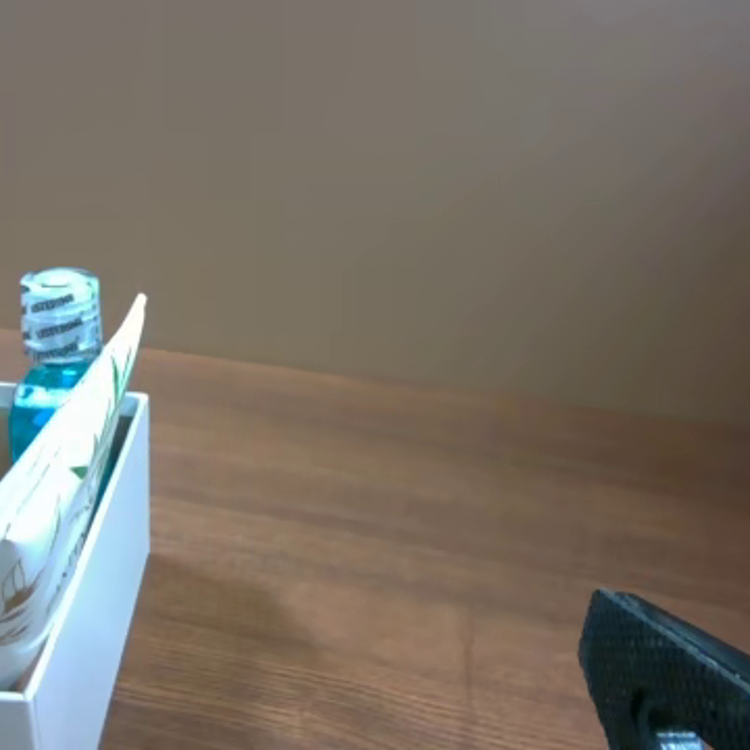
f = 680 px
the teal bottle forward separation from the gripper tips along the tool axis (mm)	184
lateral move to align with the teal bottle (mm)	left: 87
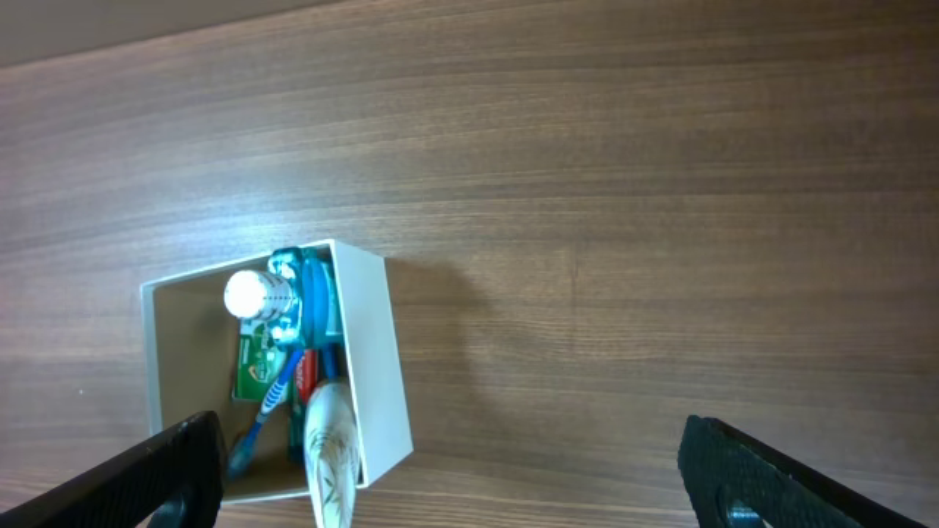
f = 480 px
the toothbrush seen at (242,452) forward separation from the gripper tips along the tool axis (mm)	262
lateral move to align with the toothbrush seen at (242,452) (mm)	left: 214
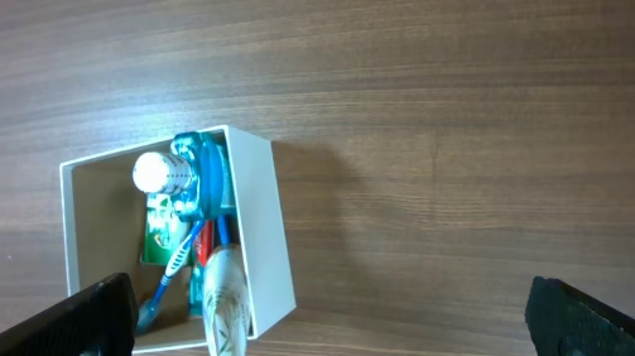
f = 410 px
the toothbrush seen at (148,311) forward separation from the gripper tips along the tool axis (mm)	264
lateral move to align with the toothbrush seen at (148,311) (mm)	left: 219
